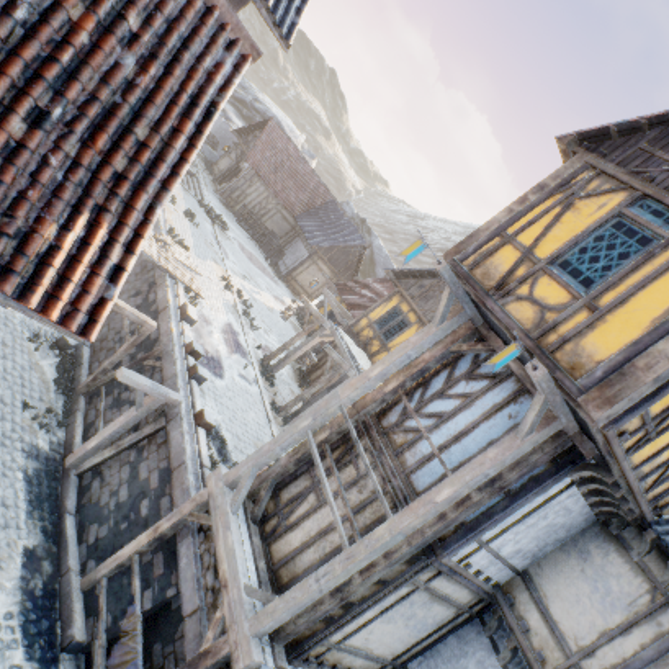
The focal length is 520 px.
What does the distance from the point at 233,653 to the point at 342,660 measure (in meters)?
2.24

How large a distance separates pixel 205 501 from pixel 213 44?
8127 mm

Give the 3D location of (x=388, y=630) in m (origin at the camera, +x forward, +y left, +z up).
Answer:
(9.54, -0.97, -5.10)

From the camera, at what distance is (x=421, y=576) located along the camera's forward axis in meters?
8.67

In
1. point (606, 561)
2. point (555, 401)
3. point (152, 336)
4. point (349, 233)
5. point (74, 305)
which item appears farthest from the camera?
point (349, 233)

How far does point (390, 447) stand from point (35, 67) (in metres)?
7.92

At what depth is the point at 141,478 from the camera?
1237cm

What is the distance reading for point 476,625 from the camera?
411 inches

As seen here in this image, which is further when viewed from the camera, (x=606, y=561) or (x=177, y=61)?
(x=606, y=561)

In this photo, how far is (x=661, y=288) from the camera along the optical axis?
670 cm

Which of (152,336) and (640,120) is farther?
(152,336)

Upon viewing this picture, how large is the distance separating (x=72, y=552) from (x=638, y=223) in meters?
12.4

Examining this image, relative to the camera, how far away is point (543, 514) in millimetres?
8788

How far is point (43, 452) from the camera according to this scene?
13.3 metres

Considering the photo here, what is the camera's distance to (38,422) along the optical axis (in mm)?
13700

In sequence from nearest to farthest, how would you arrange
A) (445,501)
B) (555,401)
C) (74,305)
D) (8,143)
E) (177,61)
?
(8,143)
(74,305)
(177,61)
(555,401)
(445,501)

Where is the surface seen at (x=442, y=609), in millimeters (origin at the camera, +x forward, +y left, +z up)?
(9778, -1967, -4886)

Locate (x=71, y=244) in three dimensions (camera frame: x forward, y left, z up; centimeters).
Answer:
(484, 240, 84)

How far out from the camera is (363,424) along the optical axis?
1059 cm

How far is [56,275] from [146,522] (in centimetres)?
816

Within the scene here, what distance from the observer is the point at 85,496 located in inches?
500

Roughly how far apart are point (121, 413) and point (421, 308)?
12584 mm
